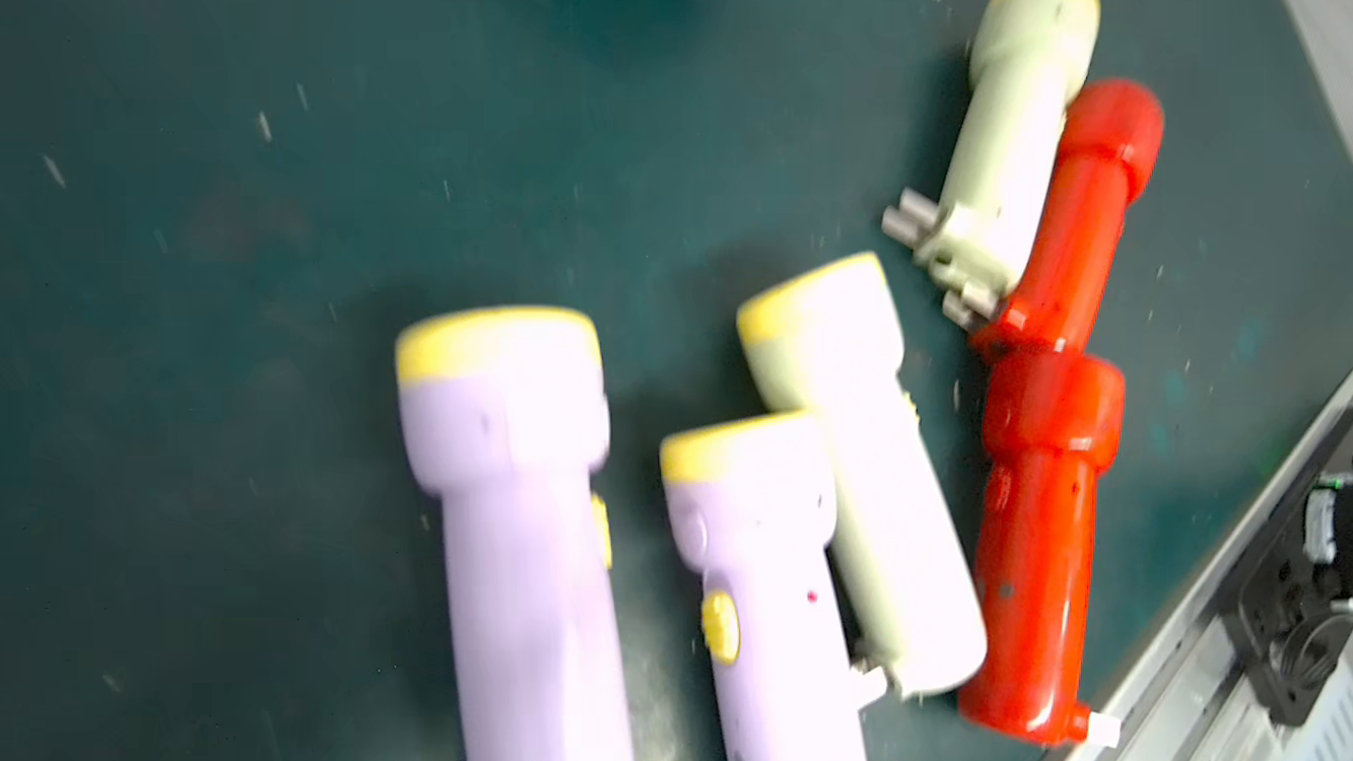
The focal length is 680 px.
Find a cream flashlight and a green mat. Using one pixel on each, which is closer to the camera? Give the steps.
Cream flashlight: pixel (868, 470), depth: about 19.4 cm
Green mat: pixel (86, 262), depth: about 14.5 cm
Depths: 14.5 < 19.4
Answer: green mat
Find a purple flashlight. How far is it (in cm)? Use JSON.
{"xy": [518, 576], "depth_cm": 14.3}
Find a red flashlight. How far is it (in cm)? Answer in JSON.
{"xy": [1045, 536], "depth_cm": 22.4}
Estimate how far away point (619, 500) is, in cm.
19.2
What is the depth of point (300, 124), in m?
0.17
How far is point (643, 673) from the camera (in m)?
0.19
